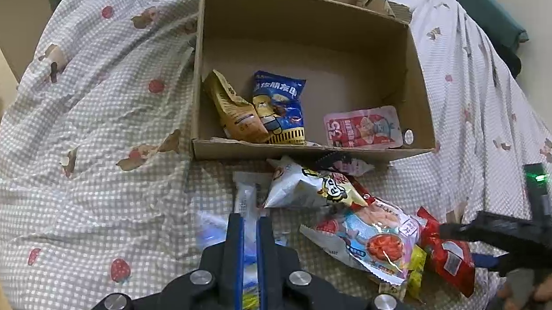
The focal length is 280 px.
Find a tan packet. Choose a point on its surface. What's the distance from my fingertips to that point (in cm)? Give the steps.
Where the fingertips would meet: at (246, 226), depth ≈ 13.1 cm
Tan packet: at (231, 111), depth ≈ 31.1 cm
Ahead = object depth − fingertip depth = 31.1 − 13.1 = 18.0 cm
Right of the fingertips ≈ -1.8 cm
Down from the fingertips ≈ -8.3 cm
Straight-line distance = √(ahead² + right² + down²) = √(18.0² + (-1.8)² + (-8.3)²) = 19.9 cm
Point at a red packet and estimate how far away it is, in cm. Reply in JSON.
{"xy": [450, 261], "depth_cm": 22.5}
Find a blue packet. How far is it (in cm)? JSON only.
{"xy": [282, 107], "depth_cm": 31.7}
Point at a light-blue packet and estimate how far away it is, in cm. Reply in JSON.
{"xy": [370, 239], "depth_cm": 22.5}
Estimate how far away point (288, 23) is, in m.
0.338
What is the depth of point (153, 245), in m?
0.254
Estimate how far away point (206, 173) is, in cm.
30.3
